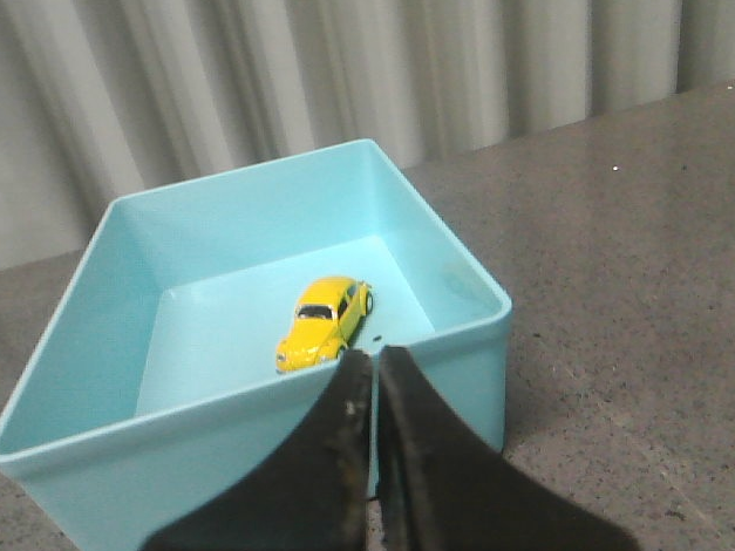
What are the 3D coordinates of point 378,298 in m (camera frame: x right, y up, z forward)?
(0.009, -0.019, 0.476)

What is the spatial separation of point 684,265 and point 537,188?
0.20 metres

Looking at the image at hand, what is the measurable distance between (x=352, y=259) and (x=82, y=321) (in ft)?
0.79

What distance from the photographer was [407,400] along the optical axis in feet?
0.29

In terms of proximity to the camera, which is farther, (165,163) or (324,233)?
(165,163)

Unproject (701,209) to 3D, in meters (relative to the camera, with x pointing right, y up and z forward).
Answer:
(0.305, 0.061, 0.529)

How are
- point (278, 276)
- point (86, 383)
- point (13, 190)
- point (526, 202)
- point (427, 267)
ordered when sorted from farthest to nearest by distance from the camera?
point (13, 190), point (526, 202), point (278, 276), point (427, 267), point (86, 383)

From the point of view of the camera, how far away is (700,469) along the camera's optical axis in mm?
303

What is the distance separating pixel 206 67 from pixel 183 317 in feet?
0.98

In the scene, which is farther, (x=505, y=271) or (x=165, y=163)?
(x=165, y=163)

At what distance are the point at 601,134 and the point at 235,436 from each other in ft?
2.08

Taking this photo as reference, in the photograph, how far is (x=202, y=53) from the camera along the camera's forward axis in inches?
24.83

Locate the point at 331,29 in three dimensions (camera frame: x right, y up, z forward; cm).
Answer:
(-4.4, 29.8, 69.3)

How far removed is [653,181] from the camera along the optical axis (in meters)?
0.59

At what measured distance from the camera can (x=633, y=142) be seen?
687mm

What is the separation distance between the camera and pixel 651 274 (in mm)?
453

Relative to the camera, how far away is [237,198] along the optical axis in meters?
0.53

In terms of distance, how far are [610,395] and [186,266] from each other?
1.238 ft

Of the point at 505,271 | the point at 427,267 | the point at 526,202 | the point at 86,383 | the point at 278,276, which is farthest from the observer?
the point at 526,202

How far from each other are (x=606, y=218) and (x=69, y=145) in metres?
0.58

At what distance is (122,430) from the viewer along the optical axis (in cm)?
25.0

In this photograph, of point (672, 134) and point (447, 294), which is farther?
point (672, 134)

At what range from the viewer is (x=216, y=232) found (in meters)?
0.54
